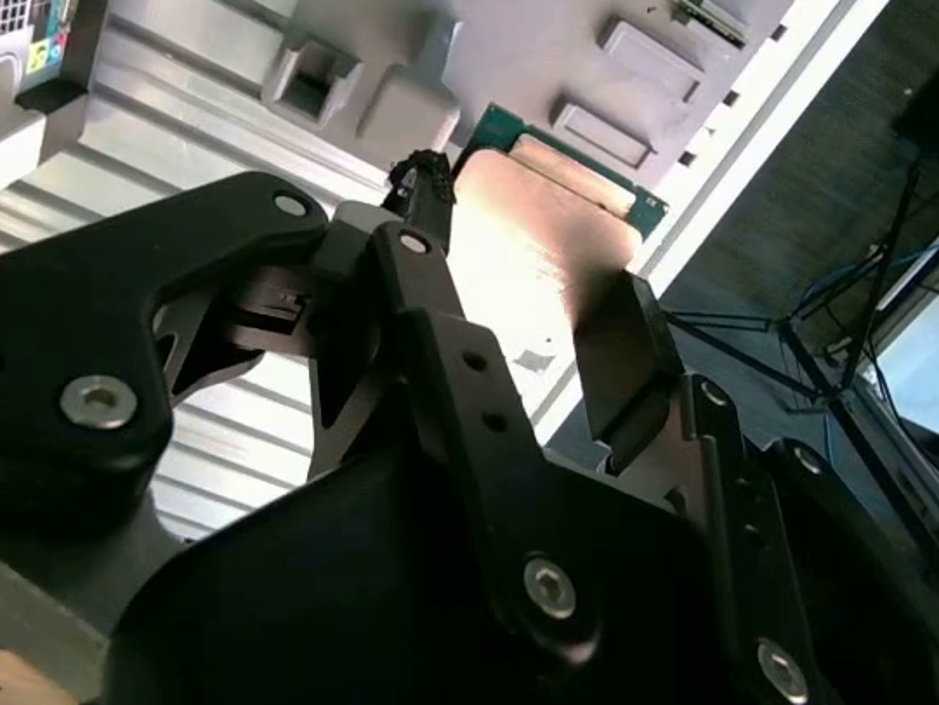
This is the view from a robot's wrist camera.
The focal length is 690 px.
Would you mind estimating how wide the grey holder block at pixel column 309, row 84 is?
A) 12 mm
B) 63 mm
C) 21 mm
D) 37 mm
D) 37 mm
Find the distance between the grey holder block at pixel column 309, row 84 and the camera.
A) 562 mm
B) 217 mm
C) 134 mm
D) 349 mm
D) 349 mm
